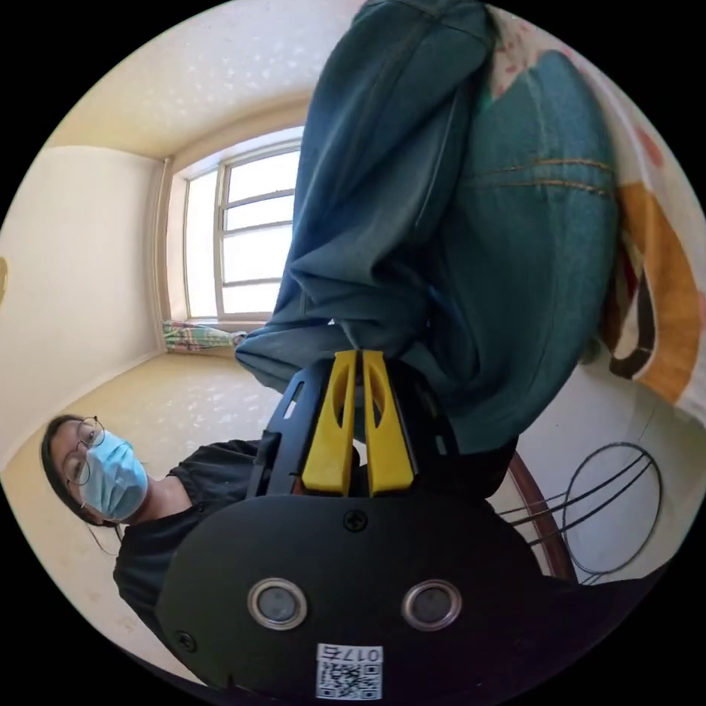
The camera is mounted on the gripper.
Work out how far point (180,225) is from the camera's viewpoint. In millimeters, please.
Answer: 1376 mm.
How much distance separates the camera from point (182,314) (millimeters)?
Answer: 1632 mm.
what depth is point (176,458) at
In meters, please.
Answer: 0.570 m.
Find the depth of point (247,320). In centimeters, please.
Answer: 156.3 cm.
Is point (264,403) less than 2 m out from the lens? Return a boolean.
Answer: True
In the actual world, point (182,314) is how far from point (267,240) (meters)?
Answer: 1.118 m.
